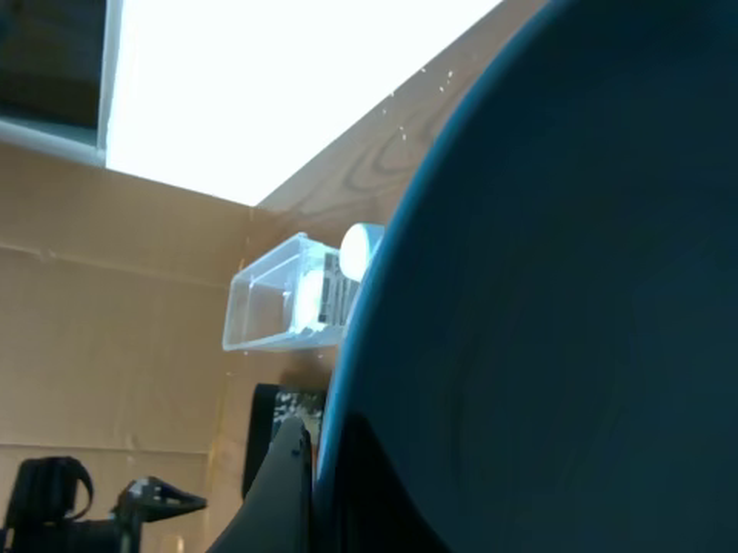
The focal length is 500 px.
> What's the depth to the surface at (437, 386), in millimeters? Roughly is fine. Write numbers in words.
One hundred ten millimetres
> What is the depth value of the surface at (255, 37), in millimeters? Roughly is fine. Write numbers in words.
Six hundred ten millimetres
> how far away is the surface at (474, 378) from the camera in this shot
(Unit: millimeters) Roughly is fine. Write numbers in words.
One hundred sixteen millimetres
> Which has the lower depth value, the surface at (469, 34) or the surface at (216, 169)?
The surface at (469, 34)
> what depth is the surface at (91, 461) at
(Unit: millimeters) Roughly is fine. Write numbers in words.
Nine hundred ninety-nine millimetres
